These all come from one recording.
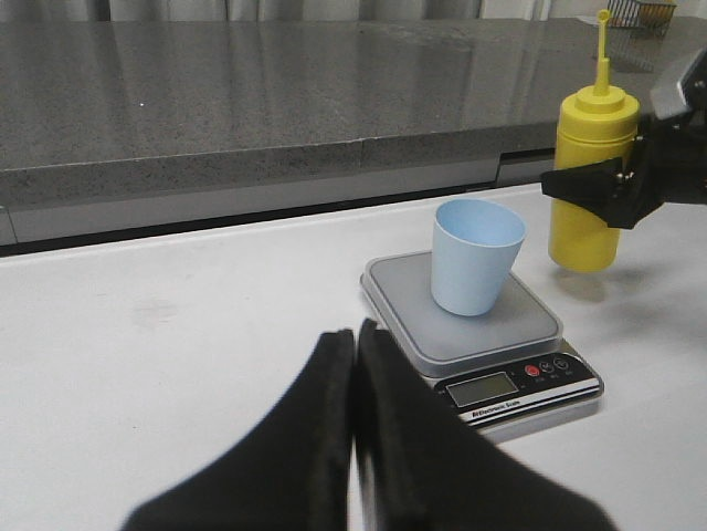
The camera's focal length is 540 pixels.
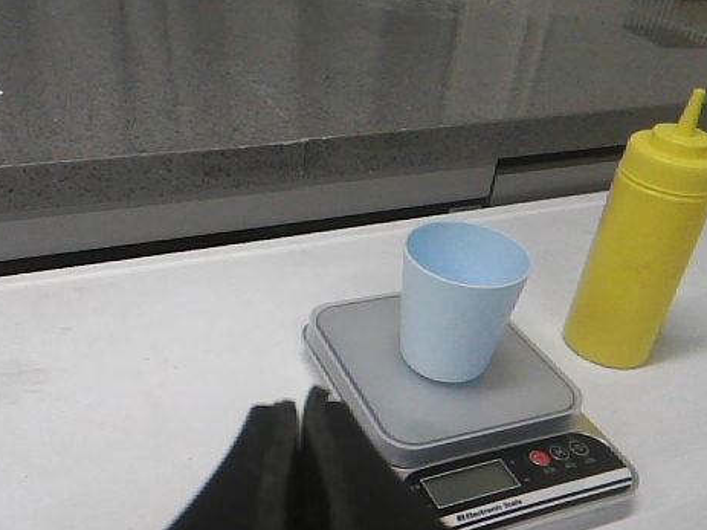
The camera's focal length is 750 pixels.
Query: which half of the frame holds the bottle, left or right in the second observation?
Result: Right
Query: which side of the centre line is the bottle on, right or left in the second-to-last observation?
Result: Right
